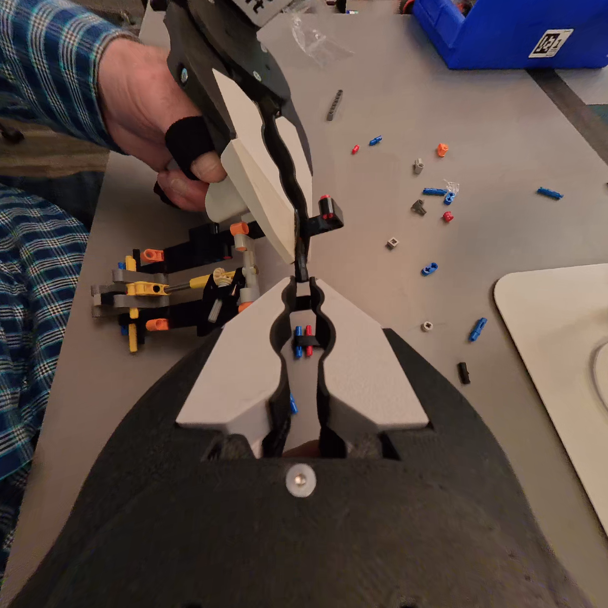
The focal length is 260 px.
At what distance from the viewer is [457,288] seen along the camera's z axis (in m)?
0.229

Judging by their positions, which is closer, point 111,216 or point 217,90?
point 217,90

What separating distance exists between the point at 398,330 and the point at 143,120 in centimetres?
23.3

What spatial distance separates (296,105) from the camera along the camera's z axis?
1.074 ft

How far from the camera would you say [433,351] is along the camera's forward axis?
0.205 meters

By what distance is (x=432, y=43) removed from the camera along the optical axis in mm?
409

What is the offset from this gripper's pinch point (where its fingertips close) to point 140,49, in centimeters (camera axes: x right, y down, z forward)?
(-10.2, -14.2, 0.5)

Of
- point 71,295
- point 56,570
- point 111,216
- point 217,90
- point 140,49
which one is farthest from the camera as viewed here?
point 111,216

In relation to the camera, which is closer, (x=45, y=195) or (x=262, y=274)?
(x=262, y=274)

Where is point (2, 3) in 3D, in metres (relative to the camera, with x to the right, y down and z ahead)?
(-0.184, -0.184, 0.156)

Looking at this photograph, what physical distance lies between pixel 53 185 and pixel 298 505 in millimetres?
370

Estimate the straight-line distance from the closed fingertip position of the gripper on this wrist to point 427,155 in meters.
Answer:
0.262

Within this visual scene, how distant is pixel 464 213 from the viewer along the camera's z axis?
0.266 meters

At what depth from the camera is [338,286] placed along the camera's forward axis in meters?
0.224

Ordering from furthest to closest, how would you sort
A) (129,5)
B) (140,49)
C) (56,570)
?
(129,5)
(140,49)
(56,570)

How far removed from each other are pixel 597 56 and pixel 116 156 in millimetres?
689

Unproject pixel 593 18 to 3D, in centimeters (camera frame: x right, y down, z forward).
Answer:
(38.3, -37.8, 33.8)

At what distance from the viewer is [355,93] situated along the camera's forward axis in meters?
0.344

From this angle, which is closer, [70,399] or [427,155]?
[70,399]

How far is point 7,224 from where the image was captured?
0.708ft

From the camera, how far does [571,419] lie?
0.184m

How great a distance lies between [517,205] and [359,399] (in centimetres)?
32.5

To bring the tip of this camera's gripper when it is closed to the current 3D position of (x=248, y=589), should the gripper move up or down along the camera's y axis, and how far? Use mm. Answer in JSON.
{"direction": "down", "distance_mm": 57}

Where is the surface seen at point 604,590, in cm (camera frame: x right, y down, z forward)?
(17.5, 16.8, 14.9)

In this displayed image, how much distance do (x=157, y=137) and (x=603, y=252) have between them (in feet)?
1.349

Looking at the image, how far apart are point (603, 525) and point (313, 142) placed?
0.397 m

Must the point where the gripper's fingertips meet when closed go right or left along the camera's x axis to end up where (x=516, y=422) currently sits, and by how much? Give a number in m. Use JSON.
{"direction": "right", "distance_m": 0.154}
